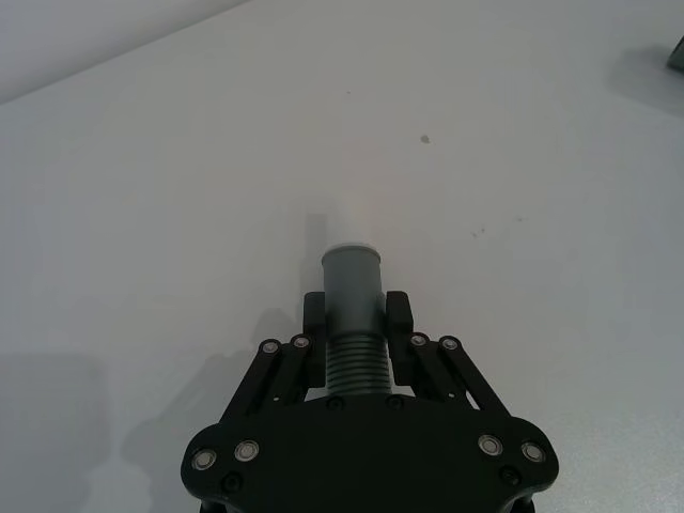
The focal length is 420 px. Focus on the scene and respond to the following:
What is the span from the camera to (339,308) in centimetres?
17.1

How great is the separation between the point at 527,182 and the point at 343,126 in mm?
111

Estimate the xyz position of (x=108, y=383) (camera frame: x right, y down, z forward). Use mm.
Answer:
(-95, 51, 170)

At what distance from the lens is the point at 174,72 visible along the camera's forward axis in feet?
0.88

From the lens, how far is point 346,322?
6.58 inches

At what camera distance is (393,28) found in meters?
0.30

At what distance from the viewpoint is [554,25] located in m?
0.32

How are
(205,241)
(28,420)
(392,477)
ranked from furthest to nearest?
(205,241) → (28,420) → (392,477)

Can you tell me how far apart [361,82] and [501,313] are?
0.558 feet

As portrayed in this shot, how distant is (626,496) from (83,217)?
0.886 ft

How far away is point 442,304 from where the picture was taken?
19.6 centimetres

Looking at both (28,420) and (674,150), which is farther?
(674,150)

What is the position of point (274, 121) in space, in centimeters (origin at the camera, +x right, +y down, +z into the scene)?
(-4.0, -8.2, 25.0)

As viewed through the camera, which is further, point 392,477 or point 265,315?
point 265,315

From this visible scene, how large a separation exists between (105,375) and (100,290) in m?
0.04

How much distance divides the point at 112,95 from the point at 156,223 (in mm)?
106

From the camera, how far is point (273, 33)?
29.3 cm

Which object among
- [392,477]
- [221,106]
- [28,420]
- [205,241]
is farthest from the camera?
[221,106]

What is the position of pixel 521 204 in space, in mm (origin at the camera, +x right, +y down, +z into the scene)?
(98, -29, 229)

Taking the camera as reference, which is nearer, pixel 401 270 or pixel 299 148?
pixel 401 270

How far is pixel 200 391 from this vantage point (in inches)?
6.72

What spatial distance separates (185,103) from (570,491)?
277mm

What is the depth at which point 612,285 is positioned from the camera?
20.7 centimetres
